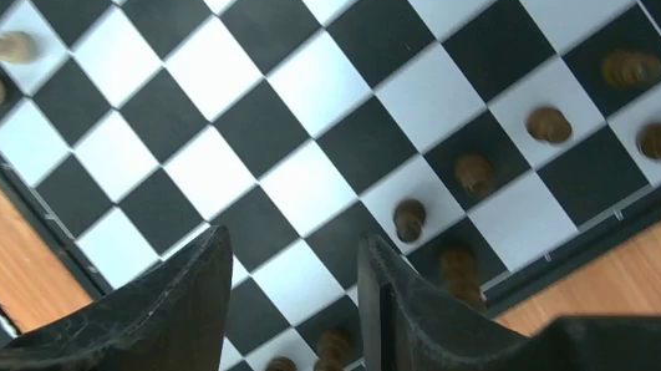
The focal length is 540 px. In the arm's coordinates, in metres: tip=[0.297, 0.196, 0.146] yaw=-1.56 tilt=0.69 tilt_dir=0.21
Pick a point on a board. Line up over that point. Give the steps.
Board: pixel (309, 37)
Spot straight below the gripper: (340, 169)
Gap right in the picture: about -0.014 m
Gap up in the picture: about 0.061 m
Picture right, in the arm's axes = (cos(yaw), sin(yaw)) = (cos(-1.56), sin(-1.56)) = (0.011, -1.000)
Picture up, in the arm's axes = (-sin(yaw), cos(yaw)) = (1.000, 0.011)
Move = gap right * picture right + gap up * picture up = -0.014 * (0.011, -1.000) + 0.061 * (1.000, 0.011) = (0.061, 0.015) m
New position = tip + move = (0.297, 0.196) + (0.061, 0.015) = (0.358, 0.211) m
Distance to move = sqrt(0.061^2 + 0.015^2) = 0.063 m
Lined up before the move (within 0.02 m)? 0.063 >= 0.02, so no
